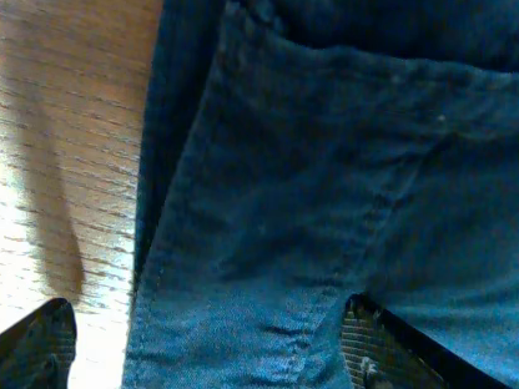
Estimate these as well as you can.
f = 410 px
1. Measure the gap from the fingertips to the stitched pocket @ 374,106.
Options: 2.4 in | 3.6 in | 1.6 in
2.4 in
